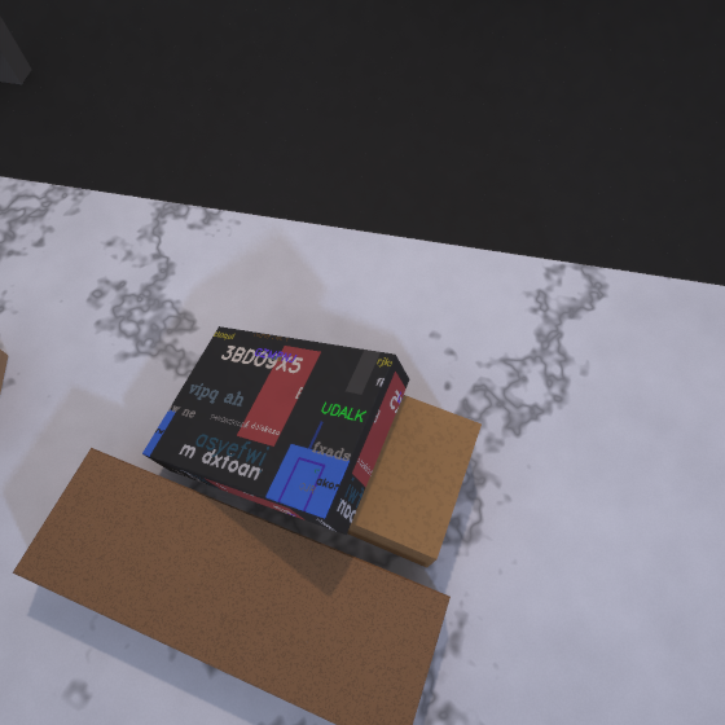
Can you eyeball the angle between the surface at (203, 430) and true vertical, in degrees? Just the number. 67
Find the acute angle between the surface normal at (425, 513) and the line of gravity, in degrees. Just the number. 0
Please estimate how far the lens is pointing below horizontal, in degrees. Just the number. 64
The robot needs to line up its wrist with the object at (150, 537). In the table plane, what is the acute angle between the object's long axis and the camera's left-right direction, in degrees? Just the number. 21
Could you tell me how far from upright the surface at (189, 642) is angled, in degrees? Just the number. 90
